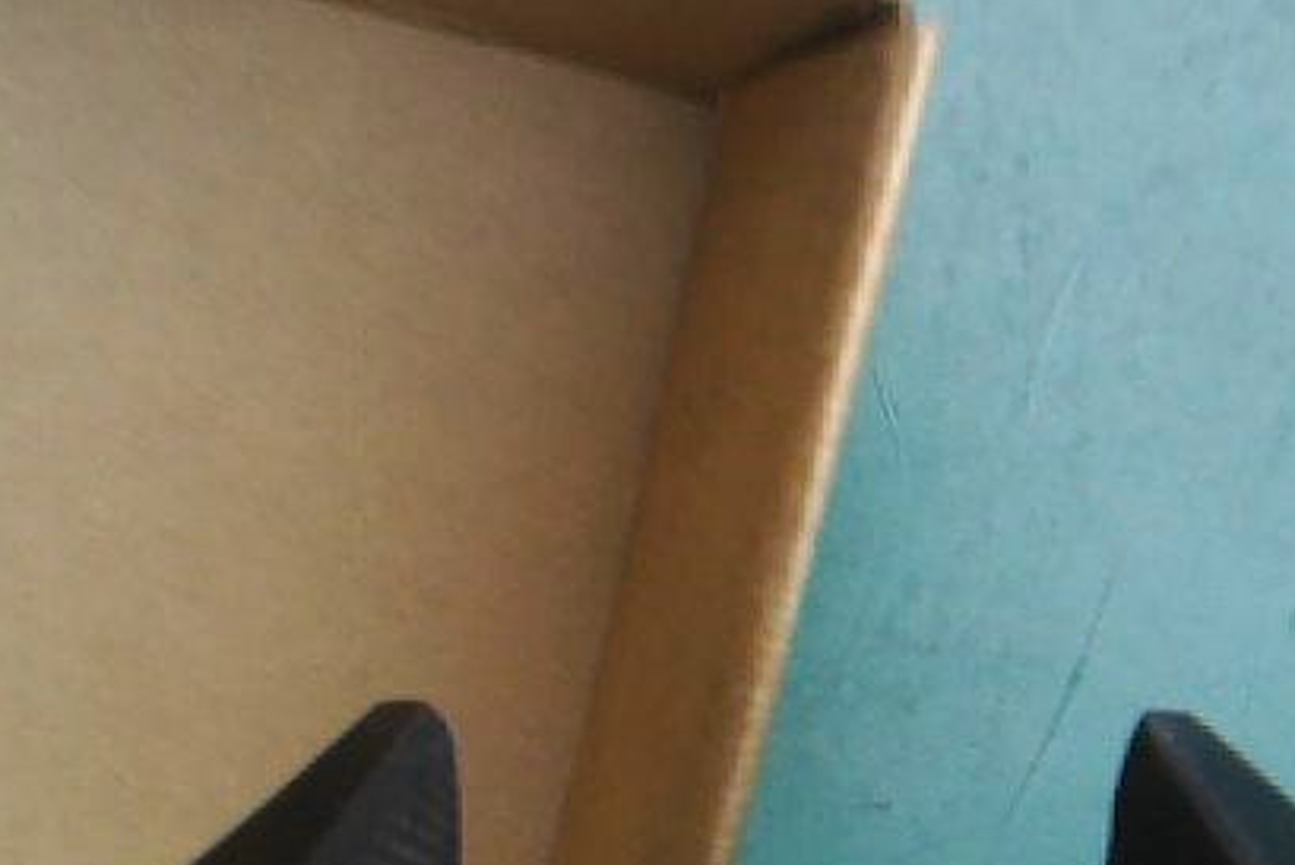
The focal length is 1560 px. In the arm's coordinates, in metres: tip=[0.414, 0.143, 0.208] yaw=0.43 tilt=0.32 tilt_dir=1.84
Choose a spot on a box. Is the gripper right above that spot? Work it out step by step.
Box: at (324, 236)
Where the gripper would land: (756, 685)
Error right in the picture: about -0.061 m
Error up in the picture: about 0.051 m
Picture right, in the arm's axes = (cos(yaw), sin(yaw)) = (cos(0.43), sin(0.43)) = (0.909, 0.417)
Picture up, in the arm's axes = (-sin(yaw), cos(yaw)) = (-0.417, 0.909)
Move = error right * picture right + error up * picture up = -0.061 * (0.909, 0.417) + 0.051 * (-0.417, 0.909) = (-0.077, 0.021) m
New position = tip + move = (0.414, 0.143) + (-0.077, 0.021) = (0.337, 0.164) m
Distance to move = sqrt((-0.077)^2 + 0.021^2) = 0.080 m
Lined up (within 0.02 m)? 0.080 >= 0.02, so no
